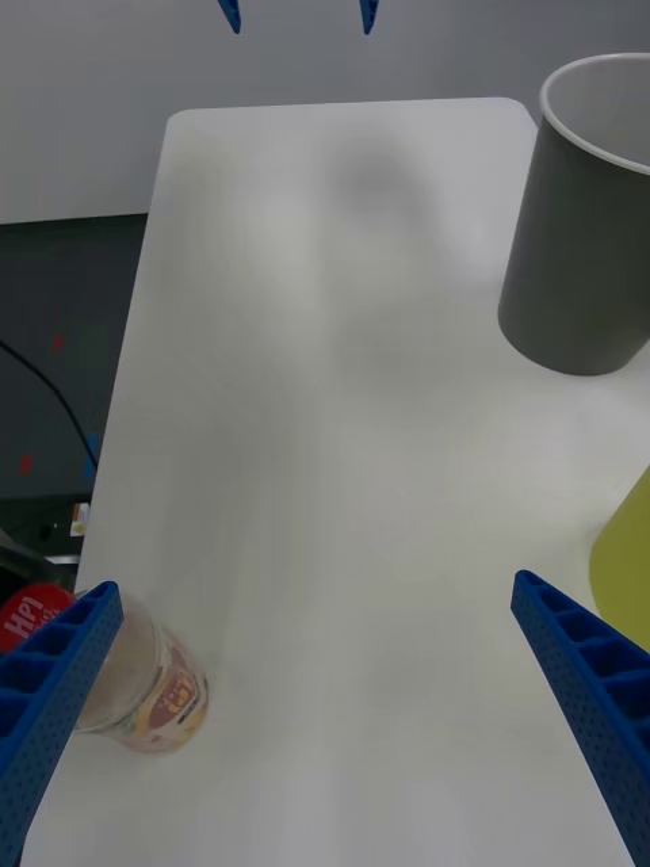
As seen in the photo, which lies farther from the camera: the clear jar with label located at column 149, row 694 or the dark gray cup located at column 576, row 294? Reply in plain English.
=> Probably the dark gray cup.
